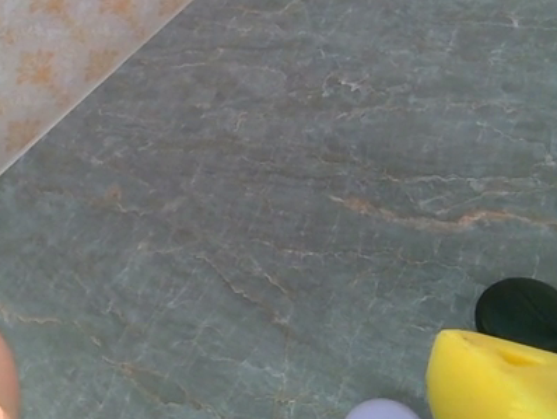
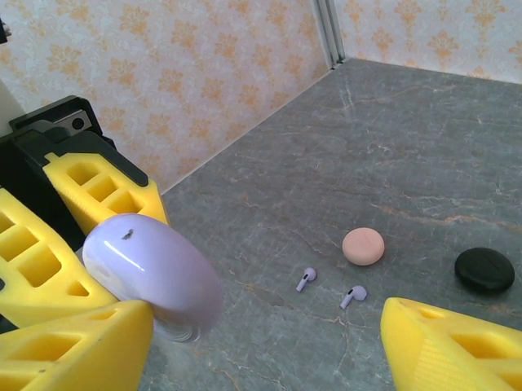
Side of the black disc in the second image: right.
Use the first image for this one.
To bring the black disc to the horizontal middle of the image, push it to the left.
